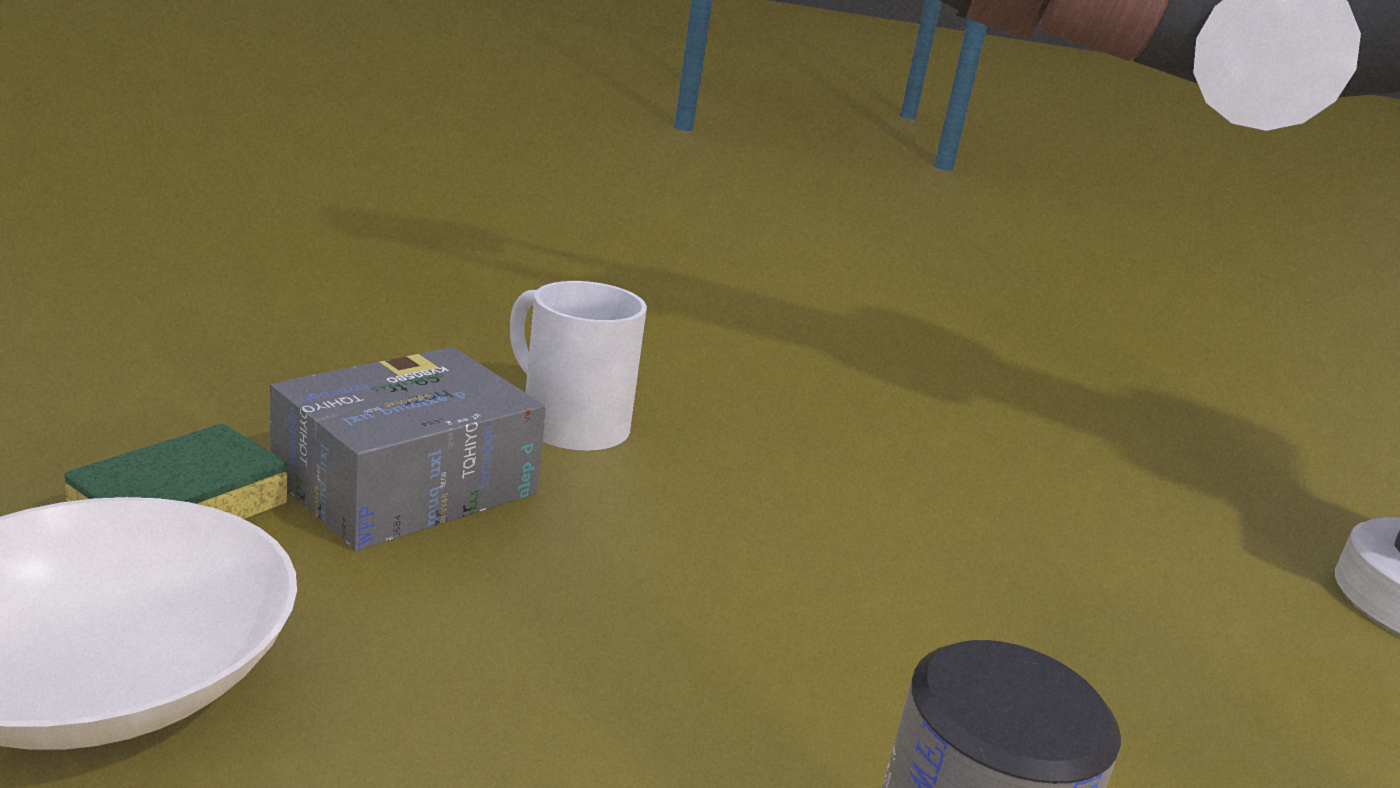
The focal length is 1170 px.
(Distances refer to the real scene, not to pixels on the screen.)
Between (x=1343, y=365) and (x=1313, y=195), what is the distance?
36.96 inches

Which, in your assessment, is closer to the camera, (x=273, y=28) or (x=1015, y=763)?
(x=1015, y=763)

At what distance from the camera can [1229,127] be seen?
2512 mm

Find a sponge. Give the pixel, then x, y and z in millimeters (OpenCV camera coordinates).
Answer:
(190, 473), at (-260, 41, 596)

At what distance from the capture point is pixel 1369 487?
2.840ft

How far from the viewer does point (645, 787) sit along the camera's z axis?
0.479 m

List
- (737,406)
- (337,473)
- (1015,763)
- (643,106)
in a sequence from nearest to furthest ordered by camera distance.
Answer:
1. (1015,763)
2. (337,473)
3. (737,406)
4. (643,106)

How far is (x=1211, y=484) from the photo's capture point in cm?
83.0

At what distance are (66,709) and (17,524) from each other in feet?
0.321

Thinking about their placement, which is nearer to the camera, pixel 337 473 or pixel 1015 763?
pixel 1015 763

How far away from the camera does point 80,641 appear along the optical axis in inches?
19.82

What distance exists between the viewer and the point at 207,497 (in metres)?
0.586

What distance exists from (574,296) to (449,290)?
231mm

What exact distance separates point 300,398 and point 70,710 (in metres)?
0.202

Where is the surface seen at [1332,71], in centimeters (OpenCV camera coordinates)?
(34.7, -17.7, 64.1)

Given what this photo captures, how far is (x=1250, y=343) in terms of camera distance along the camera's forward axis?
45.00 inches

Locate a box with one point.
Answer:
(405, 443)

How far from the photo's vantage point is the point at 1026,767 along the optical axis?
1.121 ft

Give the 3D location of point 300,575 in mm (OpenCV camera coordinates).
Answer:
(-197, 90, 576)
